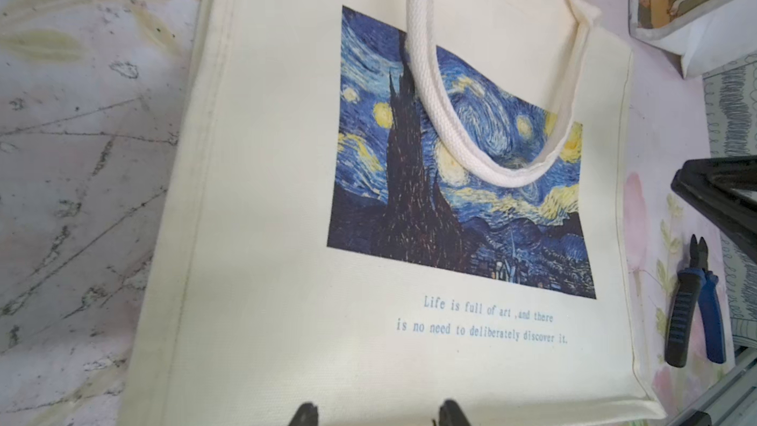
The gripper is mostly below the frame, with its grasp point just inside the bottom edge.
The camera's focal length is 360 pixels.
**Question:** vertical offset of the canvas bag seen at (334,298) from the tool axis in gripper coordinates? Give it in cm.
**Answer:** Down by 2.7cm.

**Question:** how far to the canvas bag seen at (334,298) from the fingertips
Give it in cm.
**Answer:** 9.0cm.

